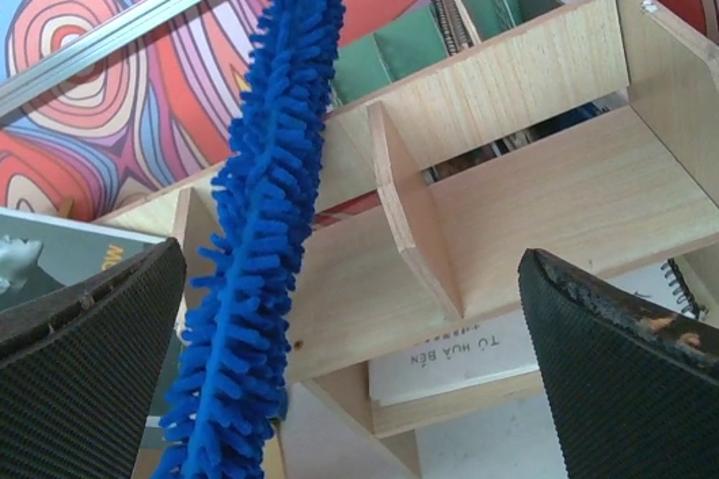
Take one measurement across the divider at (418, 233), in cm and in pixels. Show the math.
Real span: about 16.5 cm
Endpoints: (374, 105), (448, 318)
Apparent span = sqrt((448 - 374)^2 + (318 - 105)^2) = 225 px
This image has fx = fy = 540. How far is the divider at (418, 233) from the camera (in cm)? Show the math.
Depth = focal length * real span / apparent span = 540 * 16.5 / 225 = 39.6 cm
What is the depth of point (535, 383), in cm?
45.3
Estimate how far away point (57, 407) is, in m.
0.089
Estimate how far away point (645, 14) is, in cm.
34.2
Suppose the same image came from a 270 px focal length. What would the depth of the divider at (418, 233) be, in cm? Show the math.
Depth = focal length * real span / apparent span = 270 * 16.5 / 225 = 19.8 cm
